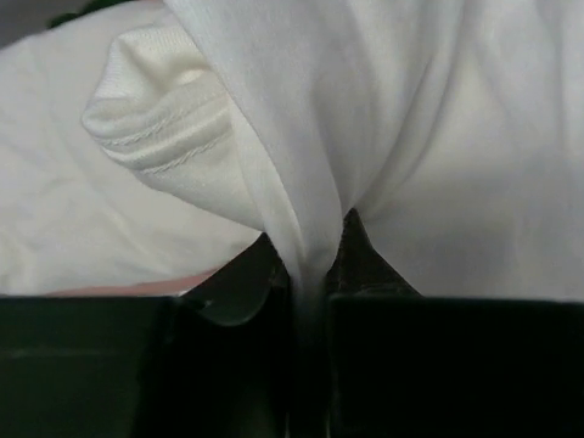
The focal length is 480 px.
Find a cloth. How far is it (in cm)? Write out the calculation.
Pixel: (65, 219)
Edges: (40, 34), (132, 283)
Size in pixels = √((132 - 40)² + (283 - 34)²) = 265 px
True size ≈ 18.5 cm
Depth = focal length · true size / size in pixels = 480 · 18.5 / 265 = 33.5 cm
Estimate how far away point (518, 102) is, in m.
0.225
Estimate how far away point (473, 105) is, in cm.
22.0
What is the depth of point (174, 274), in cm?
32.8
